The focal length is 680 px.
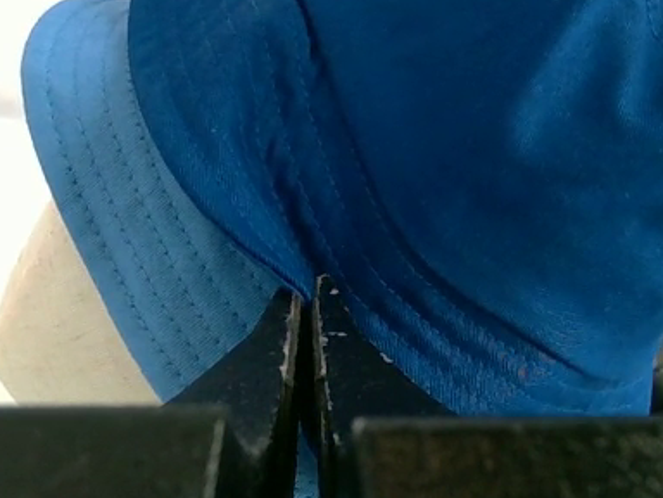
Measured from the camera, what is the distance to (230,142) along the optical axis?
0.477ft

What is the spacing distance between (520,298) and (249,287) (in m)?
0.062

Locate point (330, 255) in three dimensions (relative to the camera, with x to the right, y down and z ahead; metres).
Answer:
(0.000, 0.001, 0.149)

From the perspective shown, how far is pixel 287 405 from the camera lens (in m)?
0.086

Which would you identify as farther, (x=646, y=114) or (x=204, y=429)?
(x=646, y=114)

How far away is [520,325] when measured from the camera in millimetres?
156

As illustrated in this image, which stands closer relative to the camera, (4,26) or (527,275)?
(527,275)

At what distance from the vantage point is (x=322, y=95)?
15.3 cm

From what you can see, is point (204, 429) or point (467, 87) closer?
point (204, 429)

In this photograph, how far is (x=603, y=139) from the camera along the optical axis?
15.4 cm

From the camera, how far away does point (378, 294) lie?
5.91 inches

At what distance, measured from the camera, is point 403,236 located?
151mm

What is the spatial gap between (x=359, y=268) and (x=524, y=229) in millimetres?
39

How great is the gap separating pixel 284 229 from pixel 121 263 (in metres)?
0.037

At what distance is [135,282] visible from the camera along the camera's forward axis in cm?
14.9

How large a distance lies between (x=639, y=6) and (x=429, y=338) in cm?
8.9

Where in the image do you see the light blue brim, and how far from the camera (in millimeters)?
(101, 175), 152 millimeters

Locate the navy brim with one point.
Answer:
(532, 106)

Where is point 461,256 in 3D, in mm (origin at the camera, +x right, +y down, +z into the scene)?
(29, 2, 152)
